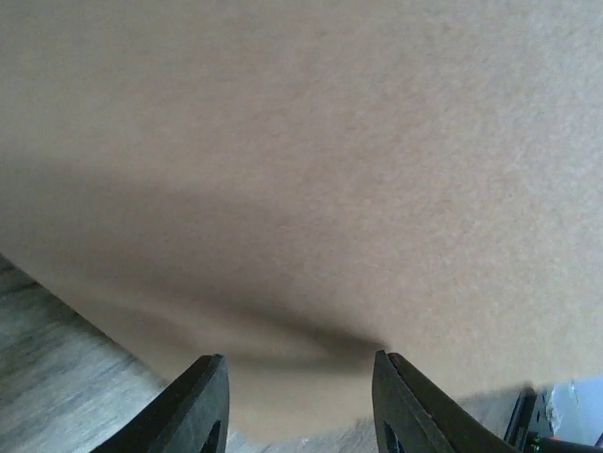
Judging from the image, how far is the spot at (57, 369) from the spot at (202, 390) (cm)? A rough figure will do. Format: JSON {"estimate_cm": 6}
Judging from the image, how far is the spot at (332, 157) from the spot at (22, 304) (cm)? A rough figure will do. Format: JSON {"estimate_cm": 9}
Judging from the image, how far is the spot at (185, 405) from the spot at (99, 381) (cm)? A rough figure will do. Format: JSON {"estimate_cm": 6}
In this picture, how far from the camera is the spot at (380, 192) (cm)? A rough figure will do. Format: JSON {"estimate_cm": 8}
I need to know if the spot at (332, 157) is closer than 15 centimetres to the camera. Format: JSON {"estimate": true}
